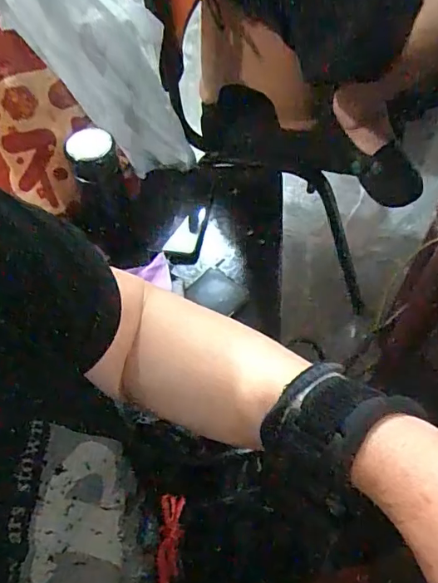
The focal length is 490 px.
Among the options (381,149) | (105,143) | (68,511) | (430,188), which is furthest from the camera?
(430,188)

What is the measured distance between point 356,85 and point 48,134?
17.74 inches

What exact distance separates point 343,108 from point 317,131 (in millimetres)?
108

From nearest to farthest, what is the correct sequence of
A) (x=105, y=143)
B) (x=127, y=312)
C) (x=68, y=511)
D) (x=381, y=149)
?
(x=68, y=511), (x=127, y=312), (x=105, y=143), (x=381, y=149)

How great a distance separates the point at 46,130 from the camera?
2.407ft

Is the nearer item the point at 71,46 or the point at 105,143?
the point at 105,143

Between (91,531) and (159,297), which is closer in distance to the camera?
(91,531)

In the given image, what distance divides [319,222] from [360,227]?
118 mm

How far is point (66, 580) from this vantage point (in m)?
0.261

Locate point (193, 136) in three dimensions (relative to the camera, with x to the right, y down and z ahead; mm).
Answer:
(-50, -305, 1008)

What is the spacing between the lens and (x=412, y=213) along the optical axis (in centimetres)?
129.1

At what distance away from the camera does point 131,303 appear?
328 millimetres

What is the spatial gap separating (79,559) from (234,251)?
0.551 metres

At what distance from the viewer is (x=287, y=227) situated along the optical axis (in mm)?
1416

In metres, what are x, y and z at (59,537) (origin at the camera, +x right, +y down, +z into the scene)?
(-0.085, 0.131, 0.256)

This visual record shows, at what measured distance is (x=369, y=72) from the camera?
65.2 centimetres

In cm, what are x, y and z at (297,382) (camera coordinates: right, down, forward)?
(4.2, 4.8, 25.7)

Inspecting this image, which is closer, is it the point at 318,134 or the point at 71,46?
the point at 71,46

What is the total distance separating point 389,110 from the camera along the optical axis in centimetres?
74.1

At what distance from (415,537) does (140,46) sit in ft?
2.668

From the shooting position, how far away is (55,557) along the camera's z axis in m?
0.254

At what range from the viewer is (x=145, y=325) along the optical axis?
1.090 feet

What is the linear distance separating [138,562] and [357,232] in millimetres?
1257
